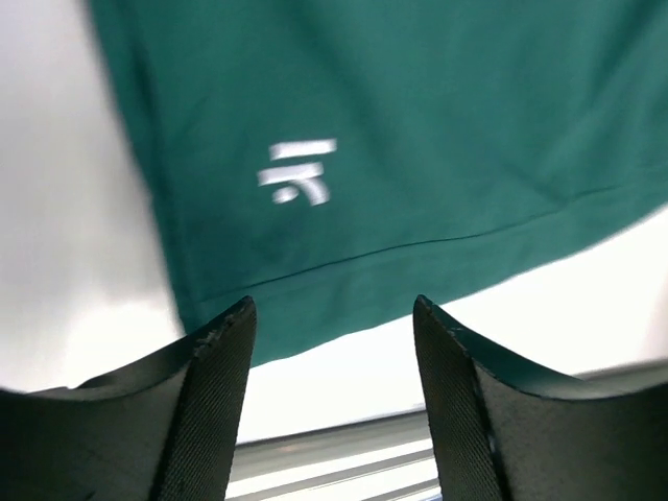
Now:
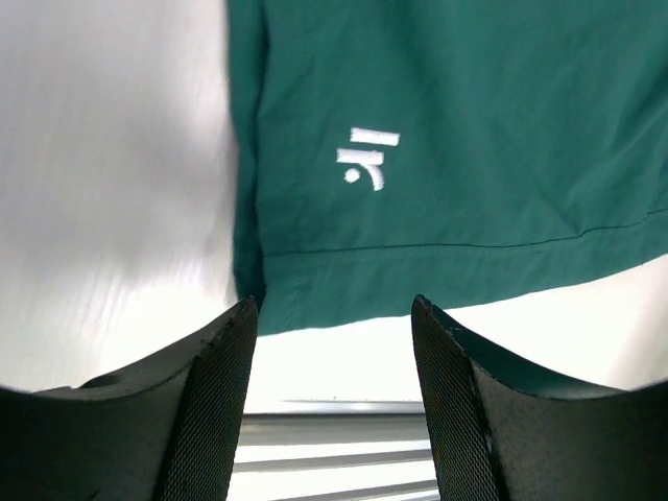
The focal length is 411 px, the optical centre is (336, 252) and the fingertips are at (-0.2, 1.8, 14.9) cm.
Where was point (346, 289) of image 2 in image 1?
[304, 314]
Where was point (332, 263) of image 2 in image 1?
[282, 291]
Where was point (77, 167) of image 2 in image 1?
out of view
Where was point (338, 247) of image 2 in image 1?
[284, 274]
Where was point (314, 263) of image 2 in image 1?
[260, 296]
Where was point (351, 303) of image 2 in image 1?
[313, 326]
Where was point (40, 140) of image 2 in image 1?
out of view
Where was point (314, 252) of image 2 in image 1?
[256, 284]
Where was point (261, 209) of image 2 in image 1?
[185, 252]
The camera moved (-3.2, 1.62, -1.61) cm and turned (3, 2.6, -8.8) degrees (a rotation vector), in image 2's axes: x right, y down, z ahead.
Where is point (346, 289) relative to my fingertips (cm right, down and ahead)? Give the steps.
In image 1: (304, 314)
Lens distortion: small
Without the rotation = (304, 314) rotated by (-3, -2.6, 8.8) degrees = (274, 329)
Disparity in x = 274 - 346 = -72 px
Pixels from centre = 274 - 336 = -62 px
Depth = (focal length * move right - pixels from centre * move ahead) / disparity = (411 * (-3.2) - (-62) * (-1.61)) / (-72) = (-1315.2 - 99.82) / (-72) = -1415.02 / (-72) = 19.7 cm
Right of the camera = (x - centre x) * depth / focal length = (346 - 336) * 19.7 / 411 = 0.5 cm
Down from the camera = (y - centre y) * depth / focal length = (289 - 252) * 19.7 / 411 = 1.8 cm
From the fingertips = (right, down, depth) - fingertips = (0.5, 1.8, 19.7) - (-0.2, 1.8, 14.9) = (0.7, 0.0, 4.8) cm
Is that point where the fingertips would close? no
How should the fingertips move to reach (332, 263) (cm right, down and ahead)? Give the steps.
In image 1: (282, 291)
Lens distortion: small
Without the rotation = (282, 291) rotated by (-3, -2.6, 8.8) degrees = (256, 303)
Disparity in x = 256 - 332 = -76 px
Pixels from centre = 256 - 336 = -80 px
Depth = (focal length * move right - pixels from centre * move ahead) / disparity = (411 * (-3.2) - (-80) * (-1.61)) / (-76) = (-1315.2 - 128.8) / (-76) = -1444 / (-76) = 19.0 cm
Right of the camera = (x - centre x) * depth / focal length = (332 - 336) * 19.0 / 411 = -0.2 cm
Down from the camera = (y - centre y) * depth / focal length = (263 - 252) * 19.0 / 411 = 0.5 cm
From the fingertips = (right, down, depth) - fingertips = (-0.2, 0.5, 19.0) - (-0.2, 1.8, 14.9) = (0.0, -1.3, 4.1) cm
Is that point where the fingertips would close? no
